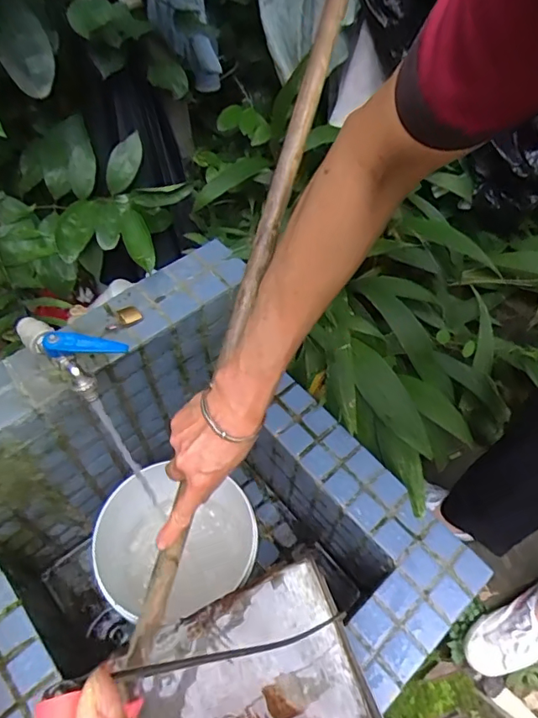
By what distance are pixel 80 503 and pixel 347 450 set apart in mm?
450

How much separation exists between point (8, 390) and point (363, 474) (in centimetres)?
50.4

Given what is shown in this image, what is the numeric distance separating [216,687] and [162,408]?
0.390 m

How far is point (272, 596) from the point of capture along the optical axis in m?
0.685

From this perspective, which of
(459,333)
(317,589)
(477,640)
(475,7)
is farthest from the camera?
(459,333)

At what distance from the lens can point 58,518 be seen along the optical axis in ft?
2.727

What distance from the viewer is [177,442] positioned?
0.451m

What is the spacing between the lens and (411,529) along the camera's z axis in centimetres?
72.8

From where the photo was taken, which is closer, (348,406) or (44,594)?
(348,406)

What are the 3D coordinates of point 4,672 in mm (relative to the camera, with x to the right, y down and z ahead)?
(-323, 384, 629)

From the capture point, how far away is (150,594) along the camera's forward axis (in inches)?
18.83

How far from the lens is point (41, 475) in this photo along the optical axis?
0.716m

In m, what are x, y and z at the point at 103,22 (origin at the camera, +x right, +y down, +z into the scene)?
(-0.193, -0.393, 0.586)

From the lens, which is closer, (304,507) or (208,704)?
(208,704)

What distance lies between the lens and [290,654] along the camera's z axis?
25.00 inches

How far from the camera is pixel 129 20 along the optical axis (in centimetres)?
62.8

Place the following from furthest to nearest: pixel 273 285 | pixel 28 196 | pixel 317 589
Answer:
pixel 28 196
pixel 317 589
pixel 273 285

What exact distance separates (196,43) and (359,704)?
0.855 m

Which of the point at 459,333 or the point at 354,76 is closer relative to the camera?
the point at 354,76

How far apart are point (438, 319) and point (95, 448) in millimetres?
640

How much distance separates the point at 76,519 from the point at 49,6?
74.6 cm

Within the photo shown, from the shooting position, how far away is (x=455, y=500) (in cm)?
86.3

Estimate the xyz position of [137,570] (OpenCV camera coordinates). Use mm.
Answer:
(-229, 368, 887)
